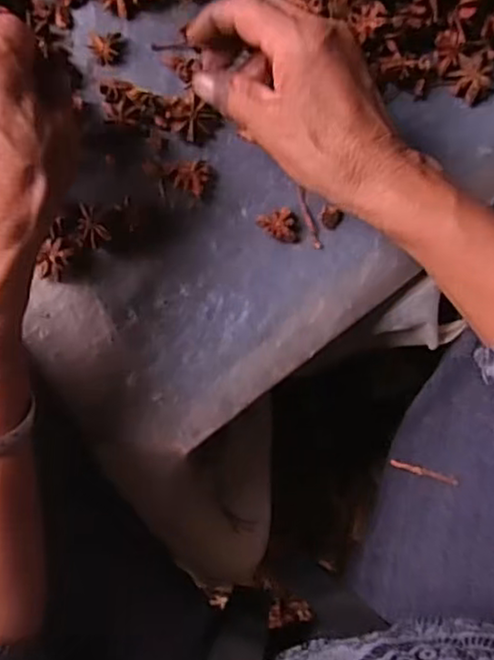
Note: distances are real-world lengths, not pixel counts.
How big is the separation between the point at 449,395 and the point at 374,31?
0.227 metres

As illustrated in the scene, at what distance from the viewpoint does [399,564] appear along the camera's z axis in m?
0.440

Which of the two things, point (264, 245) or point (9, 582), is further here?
point (264, 245)

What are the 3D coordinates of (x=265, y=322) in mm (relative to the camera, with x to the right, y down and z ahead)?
(11, -4, 412)

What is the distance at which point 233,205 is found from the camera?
1.390ft

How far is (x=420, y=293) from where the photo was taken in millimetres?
439

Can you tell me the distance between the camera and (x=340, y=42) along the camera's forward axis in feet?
1.093

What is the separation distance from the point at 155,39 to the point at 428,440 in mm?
307

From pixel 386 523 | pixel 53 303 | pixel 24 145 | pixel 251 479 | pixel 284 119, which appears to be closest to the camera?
pixel 24 145

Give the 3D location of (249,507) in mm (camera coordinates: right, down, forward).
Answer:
(2, 138, 528)

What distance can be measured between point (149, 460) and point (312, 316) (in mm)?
131

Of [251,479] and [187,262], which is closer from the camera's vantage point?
[187,262]

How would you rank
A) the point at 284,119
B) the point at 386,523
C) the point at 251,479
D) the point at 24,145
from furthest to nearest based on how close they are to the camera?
the point at 251,479 > the point at 386,523 > the point at 284,119 > the point at 24,145

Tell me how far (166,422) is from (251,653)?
0.151 metres

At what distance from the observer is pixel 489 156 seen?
0.442m

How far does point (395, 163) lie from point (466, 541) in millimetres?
232

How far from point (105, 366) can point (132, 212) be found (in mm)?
93

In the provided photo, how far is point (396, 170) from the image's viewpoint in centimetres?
33.2

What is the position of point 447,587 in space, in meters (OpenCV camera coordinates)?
(0.122, 0.157, 0.417)

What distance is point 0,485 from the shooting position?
30.6 centimetres

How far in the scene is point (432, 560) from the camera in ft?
1.400

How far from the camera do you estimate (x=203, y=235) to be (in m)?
0.416
